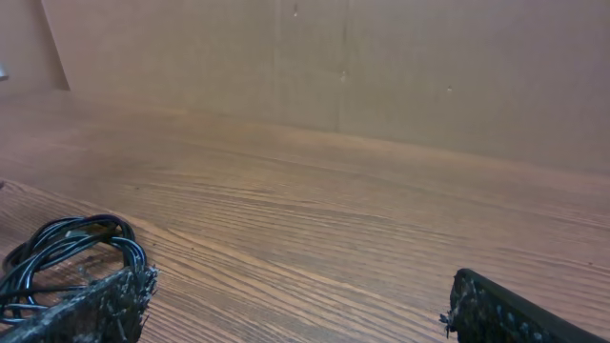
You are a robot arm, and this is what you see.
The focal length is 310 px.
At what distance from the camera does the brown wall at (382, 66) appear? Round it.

56 centimeters.

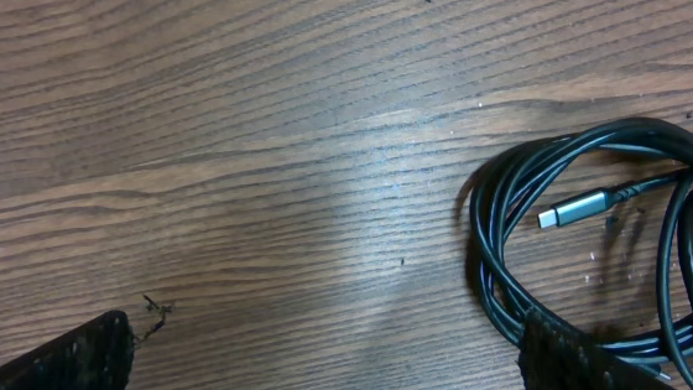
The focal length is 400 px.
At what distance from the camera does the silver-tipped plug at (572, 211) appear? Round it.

17 centimeters.

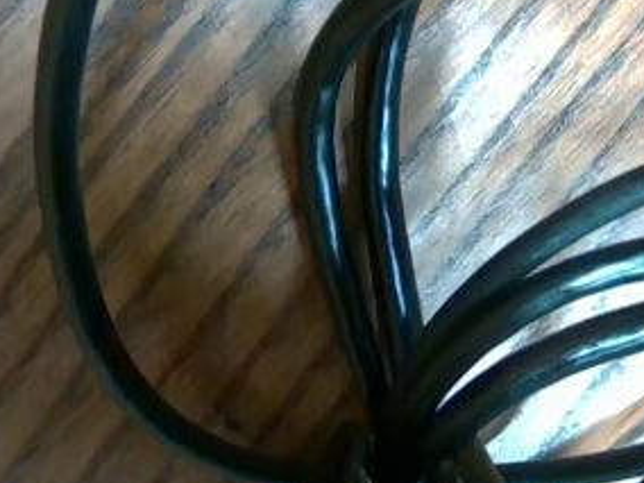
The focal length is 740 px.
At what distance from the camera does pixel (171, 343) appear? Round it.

10 centimeters.

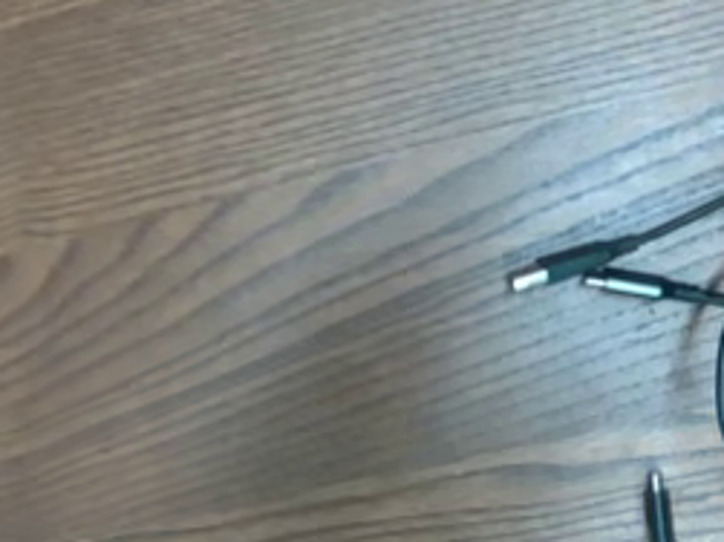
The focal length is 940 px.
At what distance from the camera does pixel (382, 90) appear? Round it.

37 centimeters.

